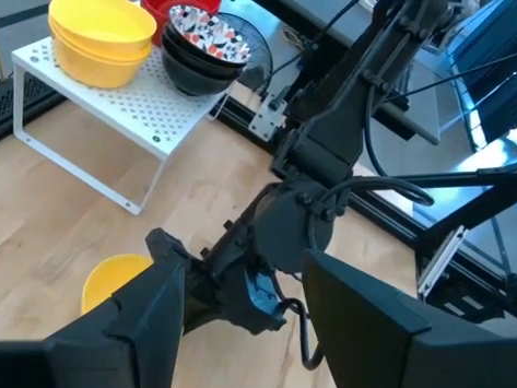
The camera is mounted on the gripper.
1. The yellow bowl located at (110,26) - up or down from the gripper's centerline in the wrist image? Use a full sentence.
In the wrist camera image, pointing straight at the yellow bowl located at (110,26) requires the gripper to move up.
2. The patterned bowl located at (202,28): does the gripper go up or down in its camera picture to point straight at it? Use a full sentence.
In the camera picture, the jaws need to travel toward the patterned bowl located at (202,28) by going up.
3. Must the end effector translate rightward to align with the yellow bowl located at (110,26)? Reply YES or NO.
NO
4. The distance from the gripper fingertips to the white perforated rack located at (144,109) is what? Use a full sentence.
The separation between the fingertips and the white perforated rack measures 14.4in.
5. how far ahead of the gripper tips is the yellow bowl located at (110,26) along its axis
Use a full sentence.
Ignoring sideways offset, the yellow bowl located at (110,26) is ahead of the fingertips along the gripper's axis by 13.7in.
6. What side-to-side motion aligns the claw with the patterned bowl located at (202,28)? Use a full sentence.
The lateral offset of the patterned bowl located at (202,28) from the gripper fingertips is 0.7in to the left.
